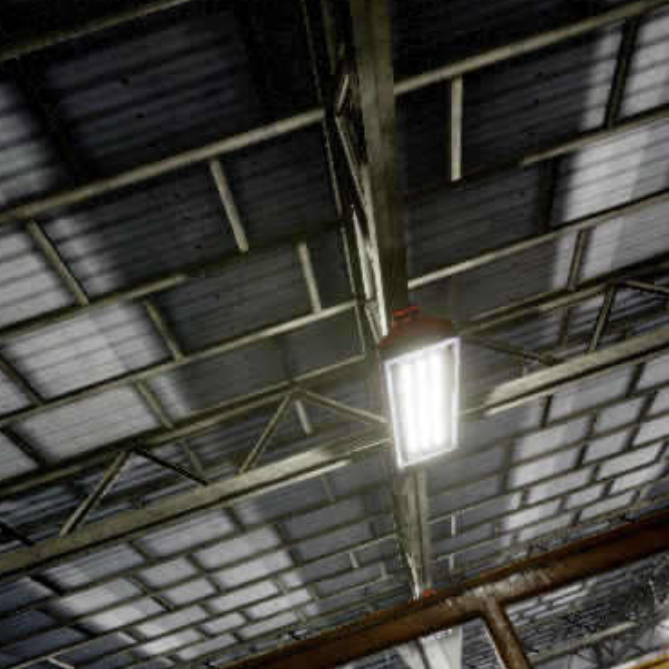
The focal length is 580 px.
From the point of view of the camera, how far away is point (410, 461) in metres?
5.42

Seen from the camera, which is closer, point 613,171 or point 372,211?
point 372,211

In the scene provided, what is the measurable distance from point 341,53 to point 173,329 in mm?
2925

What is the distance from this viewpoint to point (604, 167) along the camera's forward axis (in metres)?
5.79

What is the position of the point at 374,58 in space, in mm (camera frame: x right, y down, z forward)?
(198, -1376, 3235)

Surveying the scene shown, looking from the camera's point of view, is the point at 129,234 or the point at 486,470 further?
the point at 486,470

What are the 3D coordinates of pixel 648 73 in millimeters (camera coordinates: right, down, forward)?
(2583, -2097, 5253)

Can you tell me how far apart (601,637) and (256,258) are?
18.2 m

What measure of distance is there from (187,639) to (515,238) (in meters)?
9.69

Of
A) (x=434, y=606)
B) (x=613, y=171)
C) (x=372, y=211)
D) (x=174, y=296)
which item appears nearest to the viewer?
(x=434, y=606)

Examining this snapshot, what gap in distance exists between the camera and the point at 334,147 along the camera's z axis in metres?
4.52

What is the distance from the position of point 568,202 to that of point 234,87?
3.41 metres

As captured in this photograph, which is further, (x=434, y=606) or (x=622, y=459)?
(x=622, y=459)

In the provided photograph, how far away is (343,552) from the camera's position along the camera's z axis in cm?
984

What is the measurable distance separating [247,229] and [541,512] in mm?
9176

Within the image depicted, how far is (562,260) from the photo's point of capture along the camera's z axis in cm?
649

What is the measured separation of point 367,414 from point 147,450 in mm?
2400

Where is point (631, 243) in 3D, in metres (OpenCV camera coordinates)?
(3.24, -0.93, 6.64)

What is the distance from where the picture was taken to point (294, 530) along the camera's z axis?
892cm

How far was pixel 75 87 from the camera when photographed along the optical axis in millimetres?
3981

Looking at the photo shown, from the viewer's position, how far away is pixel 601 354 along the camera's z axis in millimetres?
6081

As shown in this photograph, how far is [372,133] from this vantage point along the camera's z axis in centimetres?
350

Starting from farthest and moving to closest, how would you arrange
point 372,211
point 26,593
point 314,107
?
point 26,593 → point 314,107 → point 372,211
